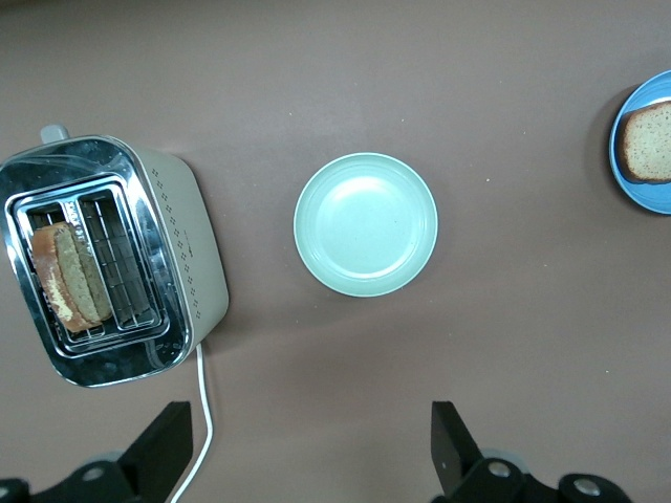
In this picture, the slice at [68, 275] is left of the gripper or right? left
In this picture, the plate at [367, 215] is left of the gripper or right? right
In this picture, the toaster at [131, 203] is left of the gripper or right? left
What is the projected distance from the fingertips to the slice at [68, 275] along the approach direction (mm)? 204 mm
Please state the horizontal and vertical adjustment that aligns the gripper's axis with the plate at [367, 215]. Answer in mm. right 50 mm and up 83 mm
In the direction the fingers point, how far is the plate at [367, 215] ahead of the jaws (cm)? 42.0 cm
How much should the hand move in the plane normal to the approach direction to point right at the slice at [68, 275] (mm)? left 235 mm and up 27 mm
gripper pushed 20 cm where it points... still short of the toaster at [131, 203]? yes
